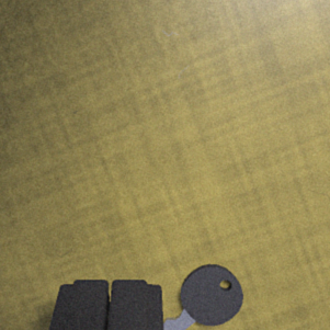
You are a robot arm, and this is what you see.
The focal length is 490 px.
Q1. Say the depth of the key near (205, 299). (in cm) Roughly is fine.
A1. Approximately 17 centimetres.

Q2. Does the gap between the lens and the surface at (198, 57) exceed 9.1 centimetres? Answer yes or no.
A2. Yes.

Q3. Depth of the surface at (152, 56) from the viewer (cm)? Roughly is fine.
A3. Maybe 16 centimetres.

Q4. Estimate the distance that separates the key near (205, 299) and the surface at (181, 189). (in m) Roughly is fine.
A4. roughly 0.04 metres

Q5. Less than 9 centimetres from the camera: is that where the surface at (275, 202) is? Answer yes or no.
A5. No.

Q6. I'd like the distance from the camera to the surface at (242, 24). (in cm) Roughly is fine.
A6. Its depth is about 16 centimetres.

